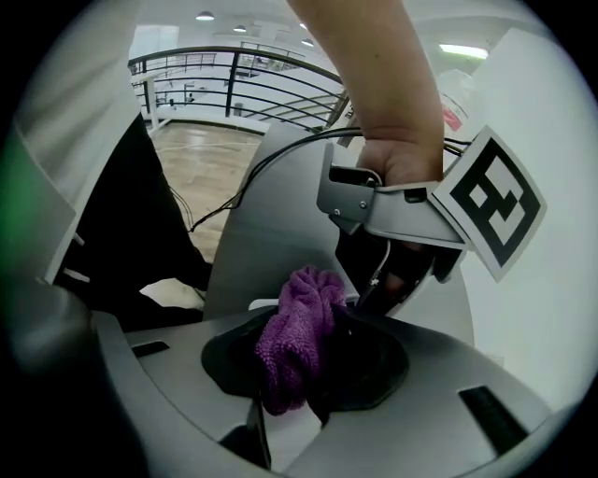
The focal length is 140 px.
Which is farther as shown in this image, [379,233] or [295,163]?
[295,163]

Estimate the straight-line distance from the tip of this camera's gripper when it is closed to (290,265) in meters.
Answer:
0.069

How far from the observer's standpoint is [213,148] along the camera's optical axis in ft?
3.901

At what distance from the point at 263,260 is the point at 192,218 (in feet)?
3.387

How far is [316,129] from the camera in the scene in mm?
2133

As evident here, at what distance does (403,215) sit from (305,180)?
21.0cm

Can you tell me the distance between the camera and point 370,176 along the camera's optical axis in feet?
0.368

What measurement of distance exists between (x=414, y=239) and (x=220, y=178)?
1379 mm

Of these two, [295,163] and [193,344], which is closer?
[193,344]

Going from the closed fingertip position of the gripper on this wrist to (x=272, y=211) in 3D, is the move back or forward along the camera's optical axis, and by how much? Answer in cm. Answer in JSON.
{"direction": "forward", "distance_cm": 9.3}

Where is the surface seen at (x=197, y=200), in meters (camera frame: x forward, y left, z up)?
(0.911, 0.834, 0.279)

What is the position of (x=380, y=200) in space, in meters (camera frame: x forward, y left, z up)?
(0.097, -0.056, 0.027)

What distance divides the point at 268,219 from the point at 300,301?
13.9 centimetres

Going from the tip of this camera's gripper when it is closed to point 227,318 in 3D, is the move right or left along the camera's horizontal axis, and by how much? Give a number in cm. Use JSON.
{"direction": "left", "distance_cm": 2.8}

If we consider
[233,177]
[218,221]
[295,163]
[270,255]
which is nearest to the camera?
[270,255]

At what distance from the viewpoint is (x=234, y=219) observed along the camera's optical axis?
0.171 m

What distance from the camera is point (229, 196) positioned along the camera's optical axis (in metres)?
1.033

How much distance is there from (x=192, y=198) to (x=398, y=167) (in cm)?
127.5

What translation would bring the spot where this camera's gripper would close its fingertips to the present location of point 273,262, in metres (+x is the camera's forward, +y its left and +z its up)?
(0.059, 0.032, 0.021)

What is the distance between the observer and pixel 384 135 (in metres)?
0.101

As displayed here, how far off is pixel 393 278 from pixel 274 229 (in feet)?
0.493

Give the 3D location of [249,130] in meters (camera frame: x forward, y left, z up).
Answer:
(1.553, 0.763, 1.431)

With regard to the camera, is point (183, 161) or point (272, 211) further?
point (183, 161)

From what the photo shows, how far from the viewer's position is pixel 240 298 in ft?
0.439

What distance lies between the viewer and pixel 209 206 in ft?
3.065

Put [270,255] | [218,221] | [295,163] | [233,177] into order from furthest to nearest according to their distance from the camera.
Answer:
1. [233,177]
2. [218,221]
3. [295,163]
4. [270,255]

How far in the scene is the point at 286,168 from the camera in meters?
0.258
